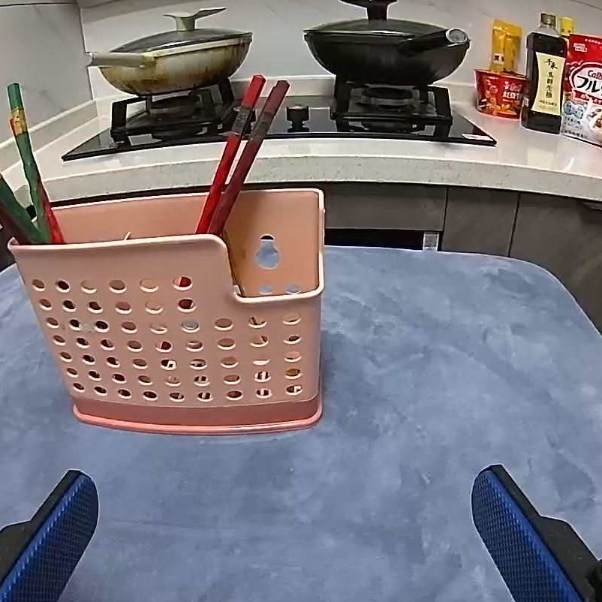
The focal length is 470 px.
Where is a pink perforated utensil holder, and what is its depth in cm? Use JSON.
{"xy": [155, 344], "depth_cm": 27.0}
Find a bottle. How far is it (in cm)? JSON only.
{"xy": [543, 46], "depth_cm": 69.7}
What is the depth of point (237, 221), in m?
0.283
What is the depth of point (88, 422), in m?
0.321
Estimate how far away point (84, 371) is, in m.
0.293
